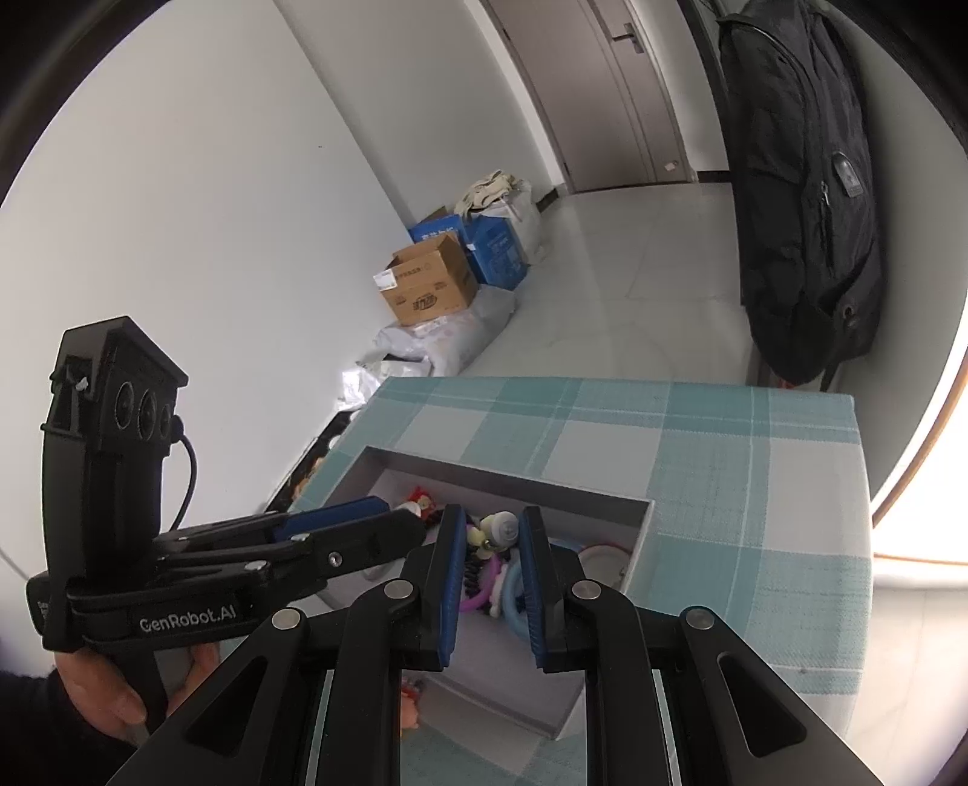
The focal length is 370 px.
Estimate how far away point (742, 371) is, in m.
0.73
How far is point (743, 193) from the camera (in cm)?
28.4
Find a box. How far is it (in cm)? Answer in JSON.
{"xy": [428, 279], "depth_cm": 108.7}
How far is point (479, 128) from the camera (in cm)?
149.6
